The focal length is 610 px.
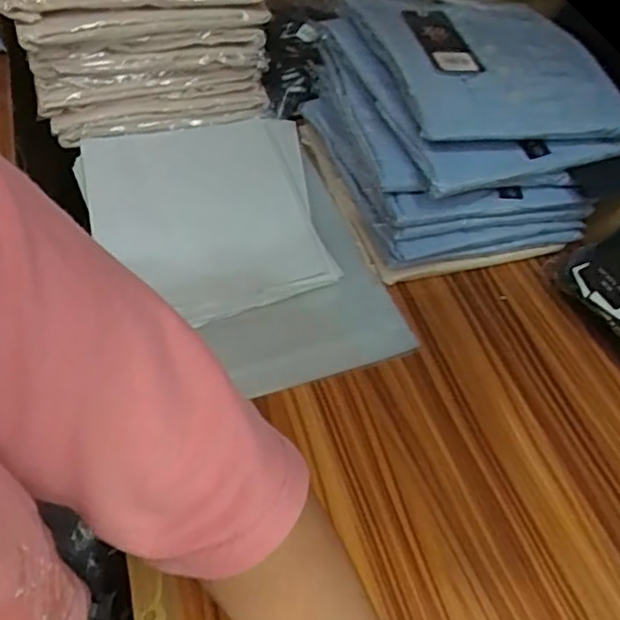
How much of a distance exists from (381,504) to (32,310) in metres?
0.348

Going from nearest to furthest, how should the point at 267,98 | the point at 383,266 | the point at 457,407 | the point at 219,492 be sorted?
1. the point at 219,492
2. the point at 457,407
3. the point at 383,266
4. the point at 267,98

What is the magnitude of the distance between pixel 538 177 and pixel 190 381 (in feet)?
1.411

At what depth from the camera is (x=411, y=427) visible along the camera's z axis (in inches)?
20.15

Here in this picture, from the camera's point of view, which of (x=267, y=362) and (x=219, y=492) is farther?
(x=267, y=362)

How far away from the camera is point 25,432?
0.199 m

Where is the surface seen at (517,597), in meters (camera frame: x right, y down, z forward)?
(0.146, 0.201, 0.439)

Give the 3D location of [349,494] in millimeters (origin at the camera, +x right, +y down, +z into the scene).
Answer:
(30, 140, 472)

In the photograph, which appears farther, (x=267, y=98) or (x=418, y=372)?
(x=267, y=98)

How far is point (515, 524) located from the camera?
473 millimetres

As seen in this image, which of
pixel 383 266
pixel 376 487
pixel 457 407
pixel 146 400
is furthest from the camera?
pixel 383 266

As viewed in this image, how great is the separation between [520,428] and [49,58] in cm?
57.7

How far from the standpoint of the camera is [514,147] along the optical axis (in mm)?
530

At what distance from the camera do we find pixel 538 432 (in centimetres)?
52.8

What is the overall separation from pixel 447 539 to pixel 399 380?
0.439 ft

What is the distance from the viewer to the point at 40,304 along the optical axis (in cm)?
19.1

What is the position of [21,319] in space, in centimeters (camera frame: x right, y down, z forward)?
(-8.8, 0.3, 18.6)

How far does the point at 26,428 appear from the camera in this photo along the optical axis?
0.199 m

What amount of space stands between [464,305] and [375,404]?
15.4cm

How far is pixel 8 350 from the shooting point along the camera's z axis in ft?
0.607

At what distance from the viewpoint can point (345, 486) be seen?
47.6 cm

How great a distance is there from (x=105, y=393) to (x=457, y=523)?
33.7 cm

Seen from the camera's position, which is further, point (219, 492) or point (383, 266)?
point (383, 266)
